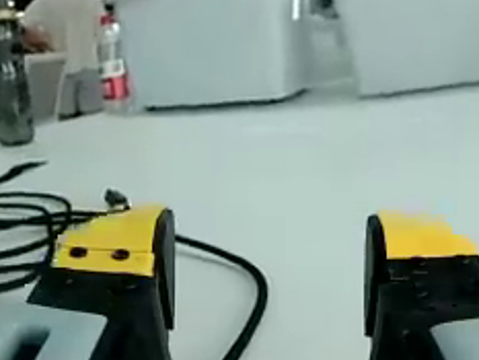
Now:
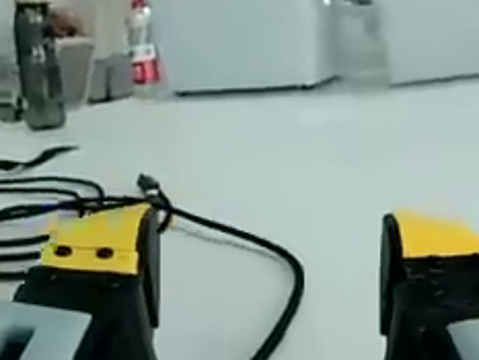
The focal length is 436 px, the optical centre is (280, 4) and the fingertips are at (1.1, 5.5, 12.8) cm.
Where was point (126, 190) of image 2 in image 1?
[93, 205]
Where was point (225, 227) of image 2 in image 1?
[187, 239]
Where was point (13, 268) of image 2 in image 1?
out of view
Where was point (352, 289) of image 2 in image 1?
[321, 299]
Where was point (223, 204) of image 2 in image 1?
[190, 217]
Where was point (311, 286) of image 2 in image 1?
[276, 296]
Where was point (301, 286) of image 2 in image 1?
[264, 296]
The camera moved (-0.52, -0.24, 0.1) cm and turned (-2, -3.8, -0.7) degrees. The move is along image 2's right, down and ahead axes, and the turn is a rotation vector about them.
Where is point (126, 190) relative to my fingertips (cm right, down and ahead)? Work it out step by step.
Match in image 1: (93, 205)
Lens distortion: too large to triangulate
Depth ≈ 32.2 cm
Right of the camera ≈ -12.8 cm
Down from the camera ≈ 15.5 cm
Offset = (right, down, depth) - fingertips = (-12.8, 15.5, 32.2) - (1.1, 5.5, 12.8) = (-13.9, 10.0, 19.4) cm
Is that point where the fingertips would close? no
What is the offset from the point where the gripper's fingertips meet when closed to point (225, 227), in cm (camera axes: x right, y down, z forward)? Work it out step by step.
Match in image 1: (187, 239)
Lens distortion: too large to triangulate
Depth ≈ 21.9 cm
Right of the camera ≈ -3.1 cm
Down from the camera ≈ 12.5 cm
Offset = (right, down, depth) - fingertips = (-3.1, 12.5, 21.9) - (1.1, 5.5, 12.8) = (-4.2, 7.0, 9.1) cm
Is that point where the fingertips would close? no
